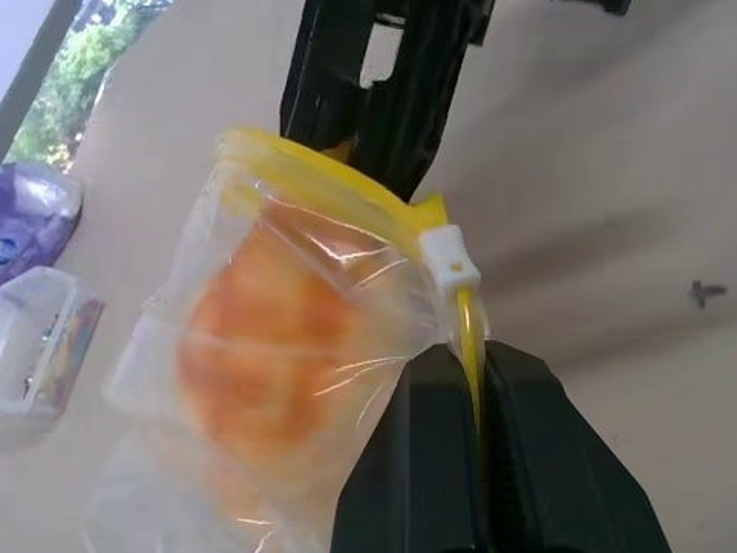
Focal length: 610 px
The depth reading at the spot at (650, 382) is 128 mm.
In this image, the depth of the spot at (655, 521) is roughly 60 mm.
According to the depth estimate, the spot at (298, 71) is 161 mm from the camera.
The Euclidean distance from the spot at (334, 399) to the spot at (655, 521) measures 84 mm.
